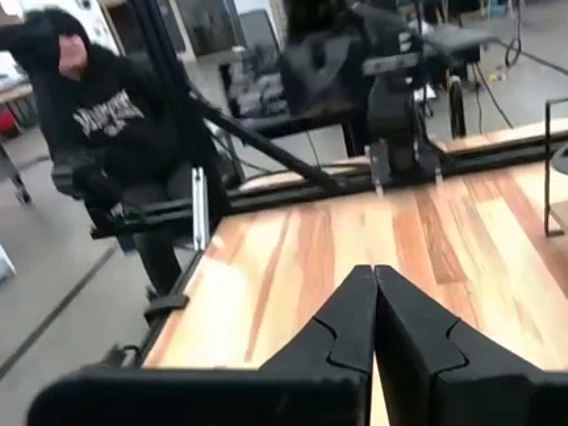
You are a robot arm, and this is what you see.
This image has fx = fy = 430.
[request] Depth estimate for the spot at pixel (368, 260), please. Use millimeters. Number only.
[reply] 592
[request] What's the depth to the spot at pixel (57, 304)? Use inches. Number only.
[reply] 100.0
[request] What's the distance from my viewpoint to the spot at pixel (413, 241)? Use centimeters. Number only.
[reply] 60.3
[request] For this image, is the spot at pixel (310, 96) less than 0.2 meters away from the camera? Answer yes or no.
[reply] no
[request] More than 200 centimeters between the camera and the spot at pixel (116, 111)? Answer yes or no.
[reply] no
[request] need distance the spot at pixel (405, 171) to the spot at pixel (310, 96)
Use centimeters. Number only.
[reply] 46.1
